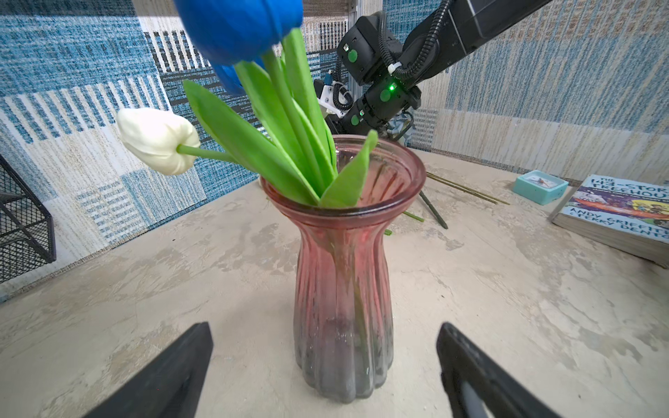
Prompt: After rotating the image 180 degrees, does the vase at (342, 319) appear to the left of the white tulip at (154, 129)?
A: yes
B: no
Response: A: yes

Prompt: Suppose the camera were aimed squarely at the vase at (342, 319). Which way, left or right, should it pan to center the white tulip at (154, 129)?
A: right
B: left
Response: B: left

